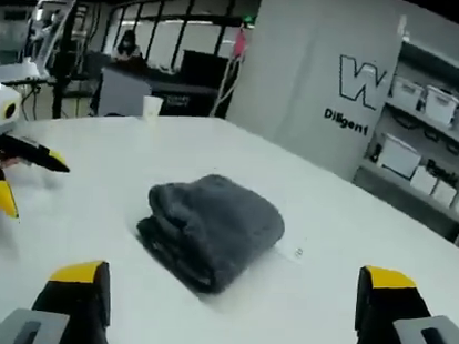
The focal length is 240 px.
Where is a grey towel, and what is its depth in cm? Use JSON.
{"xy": [207, 228], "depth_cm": 26.6}
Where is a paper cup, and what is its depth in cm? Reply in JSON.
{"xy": [151, 103], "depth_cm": 75.2}
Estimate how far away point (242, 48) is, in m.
2.50
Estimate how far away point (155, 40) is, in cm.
441.0
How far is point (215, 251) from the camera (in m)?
0.24
